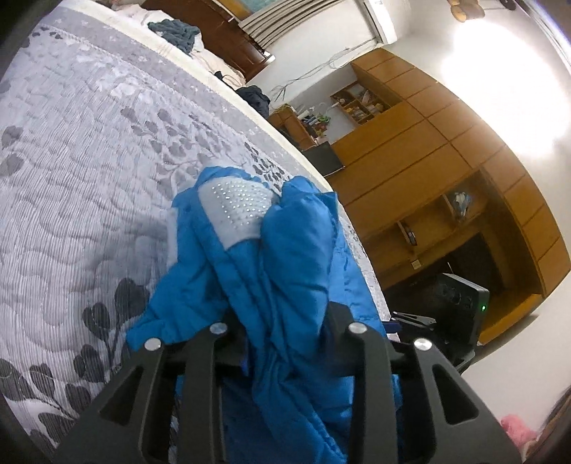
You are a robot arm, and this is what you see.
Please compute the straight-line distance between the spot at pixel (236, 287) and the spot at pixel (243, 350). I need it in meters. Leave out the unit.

0.030

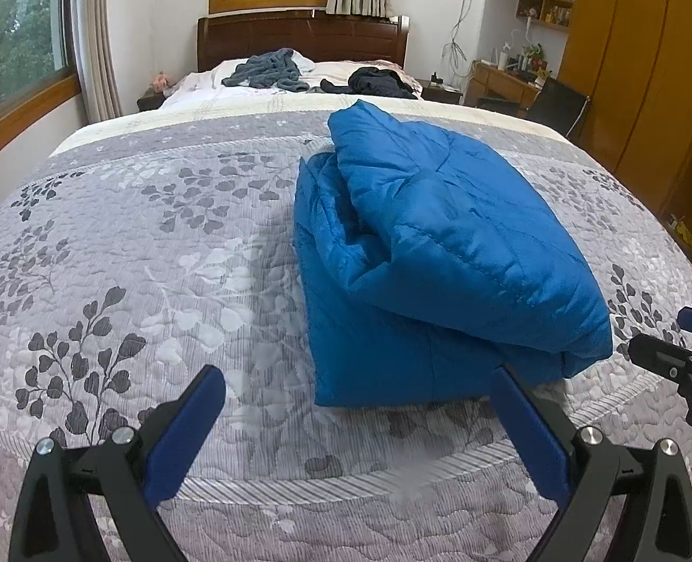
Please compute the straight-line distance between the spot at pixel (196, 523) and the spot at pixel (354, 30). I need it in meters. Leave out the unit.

3.093

